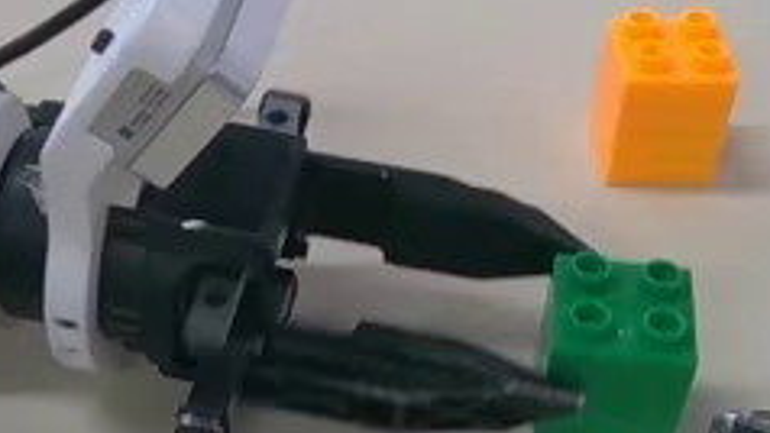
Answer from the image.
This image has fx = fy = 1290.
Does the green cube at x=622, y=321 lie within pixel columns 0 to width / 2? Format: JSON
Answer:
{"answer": "no"}
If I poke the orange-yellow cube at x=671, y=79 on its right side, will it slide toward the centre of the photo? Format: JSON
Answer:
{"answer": "yes"}
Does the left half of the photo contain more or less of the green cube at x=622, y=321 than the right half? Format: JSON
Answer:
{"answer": "less"}
